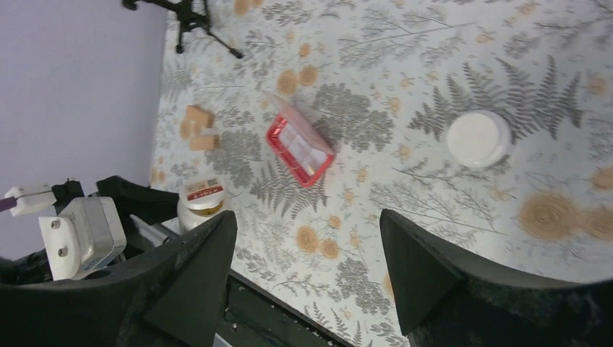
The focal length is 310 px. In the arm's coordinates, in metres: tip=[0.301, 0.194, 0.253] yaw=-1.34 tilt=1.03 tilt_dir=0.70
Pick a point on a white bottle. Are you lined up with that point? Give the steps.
White bottle: at (203, 202)
Going straight down, the gripper lands at: (445, 190)
Error right in the picture ≈ -0.143 m
Error up in the picture ≈ -0.003 m
Picture right, in the arm's axes = (cos(yaw), sin(yaw)) = (cos(-1.34), sin(-1.34)) = (0.229, -0.973)
Picture up, in the arm's axes = (-sin(yaw), cos(yaw)) = (0.973, 0.229)
Move = error right × picture right + error up × picture up = -0.143 × (0.229, -0.973) + (-0.003) × (0.973, 0.229) = (-0.036, 0.138) m
New position = tip + move = (0.301, 0.194) + (-0.036, 0.138) = (0.265, 0.332) m
Distance to move = √((-0.036)² + 0.138²) = 0.143 m
Lined up (within 0.02 m)? 0.143 ≥ 0.02, so no
